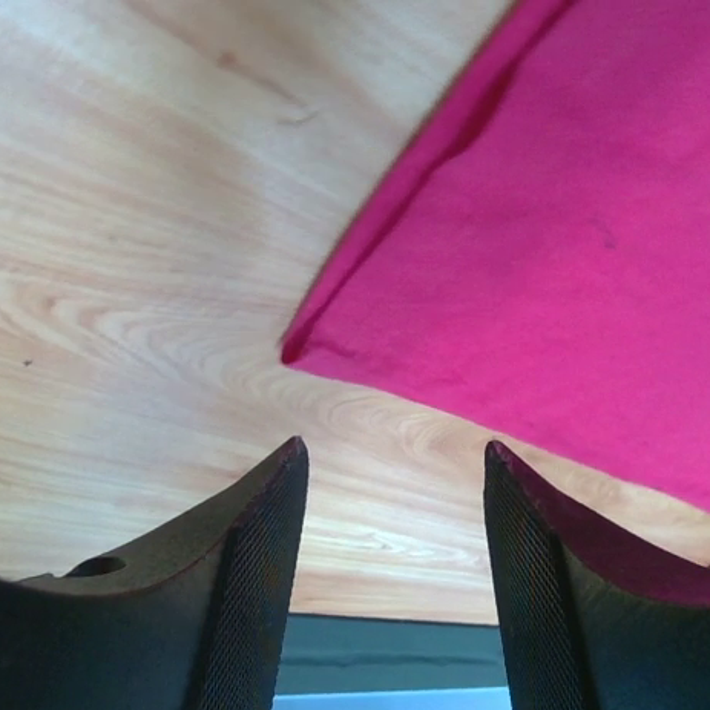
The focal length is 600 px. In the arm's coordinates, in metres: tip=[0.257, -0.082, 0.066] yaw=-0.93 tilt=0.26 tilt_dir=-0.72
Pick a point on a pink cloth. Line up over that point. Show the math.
Pink cloth: pixel (614, 261)
Spot straight below the gripper: (352, 319)
Gap right in the picture ≈ 0.089 m
Gap up in the picture ≈ 0.006 m
Picture right, in the arm's axes = (cos(yaw), sin(yaw)) = (cos(-0.93), sin(-0.93)) = (0.598, -0.802)
Picture up, in the arm's axes = (-sin(yaw), cos(yaw)) = (0.802, 0.598)
Move = gap right × picture right + gap up × picture up = 0.089 × (0.598, -0.802) + 0.006 × (0.802, 0.598) = (0.058, -0.068) m
Target = tip + move = (0.257, -0.082) + (0.058, -0.068) = (0.315, -0.150) m
Distance to move = √(0.058² + (-0.068)²) = 0.089 m
Lined up already (within 0.02 m)? 0.089 ≥ 0.02, so no
